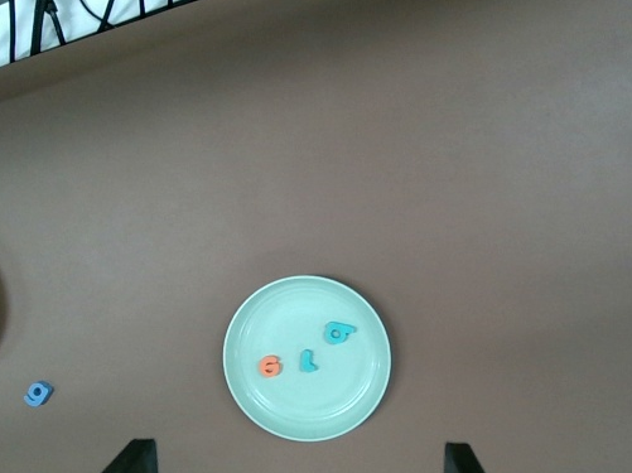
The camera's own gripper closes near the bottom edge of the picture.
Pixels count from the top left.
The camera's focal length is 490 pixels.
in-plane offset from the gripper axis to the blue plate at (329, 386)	1 cm right, 12 cm down.
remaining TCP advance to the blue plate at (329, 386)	42 cm.
